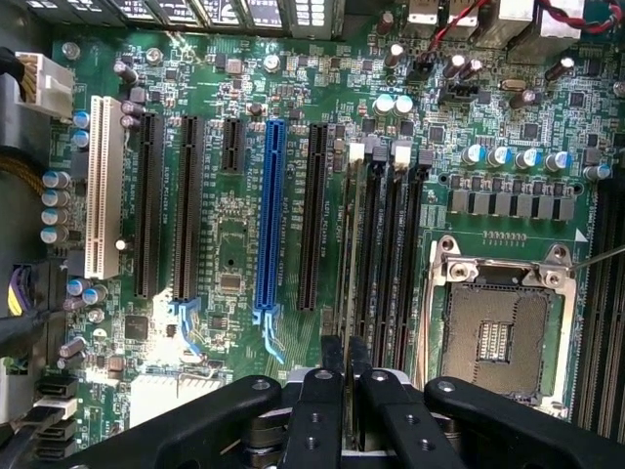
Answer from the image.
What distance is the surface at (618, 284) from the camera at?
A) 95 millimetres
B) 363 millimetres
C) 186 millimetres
C
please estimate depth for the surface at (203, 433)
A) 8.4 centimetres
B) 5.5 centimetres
A
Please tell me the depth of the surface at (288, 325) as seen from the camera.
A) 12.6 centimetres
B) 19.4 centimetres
B
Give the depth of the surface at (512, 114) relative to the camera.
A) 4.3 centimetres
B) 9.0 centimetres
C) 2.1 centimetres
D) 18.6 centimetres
D
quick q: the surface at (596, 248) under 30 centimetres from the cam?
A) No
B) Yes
B
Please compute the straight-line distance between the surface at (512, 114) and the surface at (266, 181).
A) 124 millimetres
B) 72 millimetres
A
